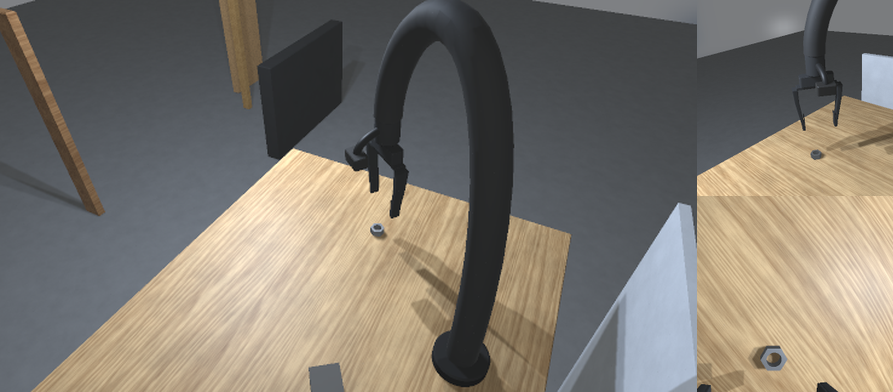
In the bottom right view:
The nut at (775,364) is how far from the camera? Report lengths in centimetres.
It's 20 centimetres away.
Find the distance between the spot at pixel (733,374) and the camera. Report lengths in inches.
8 inches or so.
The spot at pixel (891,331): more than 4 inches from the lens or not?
Yep
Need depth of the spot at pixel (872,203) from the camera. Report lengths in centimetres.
I'd estimate 25 centimetres.
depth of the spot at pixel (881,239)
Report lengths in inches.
That's 10 inches.
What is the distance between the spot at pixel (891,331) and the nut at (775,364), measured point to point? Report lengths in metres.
roughly 0.17 metres
